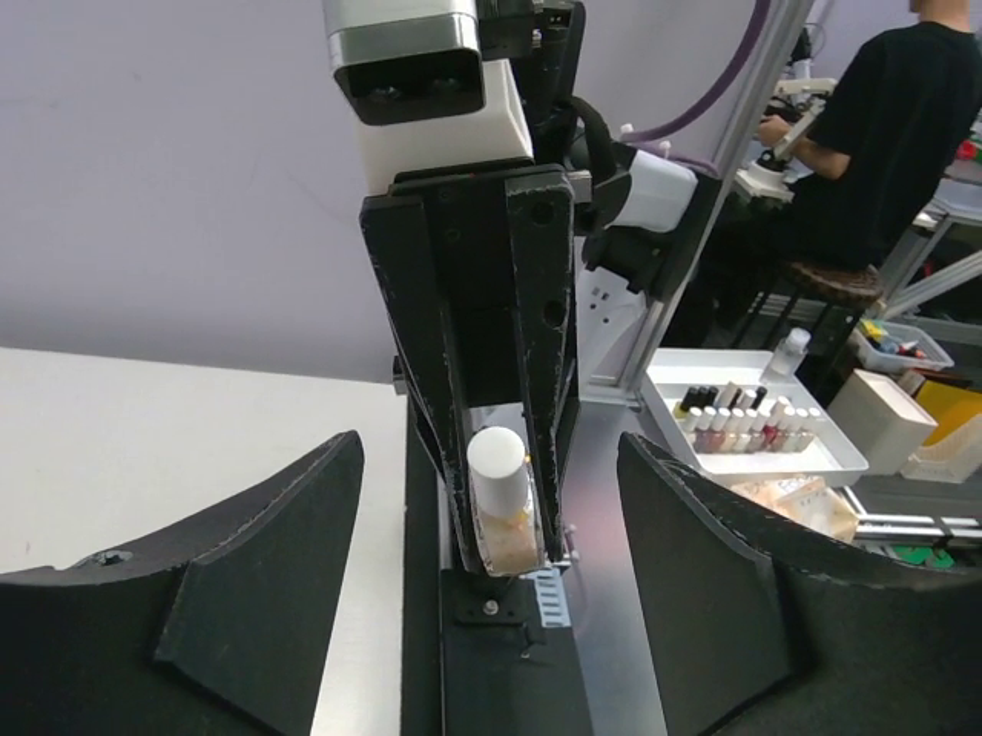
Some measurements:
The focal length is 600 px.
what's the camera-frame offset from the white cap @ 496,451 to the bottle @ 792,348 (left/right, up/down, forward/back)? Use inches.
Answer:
Right by 17.9in, up by 2.5in, forward by 29.4in
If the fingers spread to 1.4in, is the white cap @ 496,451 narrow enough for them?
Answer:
Yes
